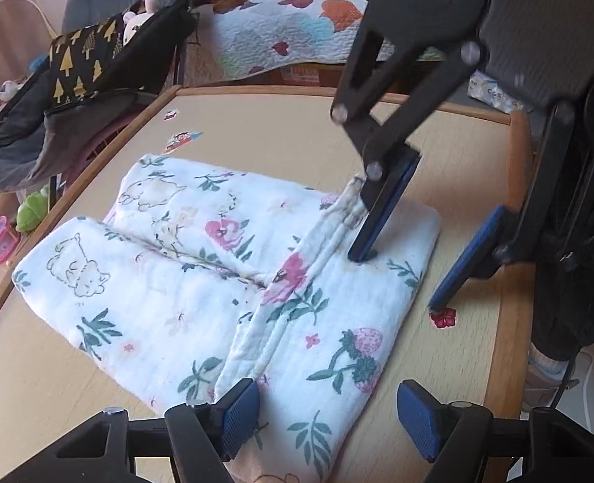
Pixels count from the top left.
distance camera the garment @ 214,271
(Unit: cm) I'd say 19 centimeters.
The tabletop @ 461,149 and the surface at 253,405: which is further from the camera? Looks like the tabletop @ 461,149.
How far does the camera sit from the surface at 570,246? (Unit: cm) That's 11 centimeters.
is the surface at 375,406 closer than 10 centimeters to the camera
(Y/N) N.
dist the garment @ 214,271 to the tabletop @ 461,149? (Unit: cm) approx 20 centimeters
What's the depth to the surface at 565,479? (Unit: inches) Roughly 2 inches.
